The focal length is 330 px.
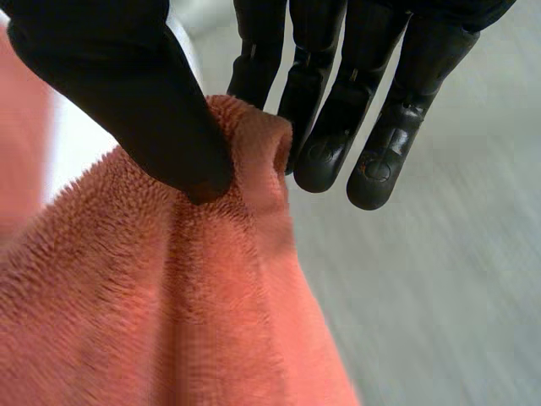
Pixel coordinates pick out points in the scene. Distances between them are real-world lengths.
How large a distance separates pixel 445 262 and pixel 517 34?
438 millimetres

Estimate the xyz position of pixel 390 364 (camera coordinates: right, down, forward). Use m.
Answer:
(0.194, 0.259, 0.522)

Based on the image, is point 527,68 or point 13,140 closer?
point 13,140

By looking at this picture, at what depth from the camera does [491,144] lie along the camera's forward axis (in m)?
0.561

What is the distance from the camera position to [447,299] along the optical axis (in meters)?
0.519

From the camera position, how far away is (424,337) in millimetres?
516

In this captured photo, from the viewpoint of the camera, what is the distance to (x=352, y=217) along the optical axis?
2.005 ft

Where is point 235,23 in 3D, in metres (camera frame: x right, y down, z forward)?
(-0.084, -0.461, 0.863)

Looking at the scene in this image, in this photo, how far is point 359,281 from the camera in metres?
0.575

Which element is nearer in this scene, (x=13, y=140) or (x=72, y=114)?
(x=13, y=140)

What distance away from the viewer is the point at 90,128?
368mm

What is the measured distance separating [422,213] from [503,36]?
1.197 feet

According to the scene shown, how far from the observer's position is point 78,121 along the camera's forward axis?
356 millimetres

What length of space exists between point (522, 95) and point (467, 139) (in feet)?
0.377

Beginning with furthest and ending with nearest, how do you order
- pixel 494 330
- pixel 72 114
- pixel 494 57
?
pixel 494 57 → pixel 494 330 → pixel 72 114

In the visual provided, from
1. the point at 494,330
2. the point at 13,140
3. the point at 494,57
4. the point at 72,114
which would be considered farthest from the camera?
the point at 494,57

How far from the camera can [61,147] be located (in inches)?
12.63

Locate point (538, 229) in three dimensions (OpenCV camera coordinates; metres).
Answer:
(0.413, 0.045, 0.502)

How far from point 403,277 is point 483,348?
14.6 centimetres

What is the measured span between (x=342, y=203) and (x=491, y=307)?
28.2 centimetres

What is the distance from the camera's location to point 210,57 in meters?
0.861

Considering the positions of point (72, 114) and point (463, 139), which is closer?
point (72, 114)

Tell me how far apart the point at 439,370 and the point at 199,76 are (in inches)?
30.89
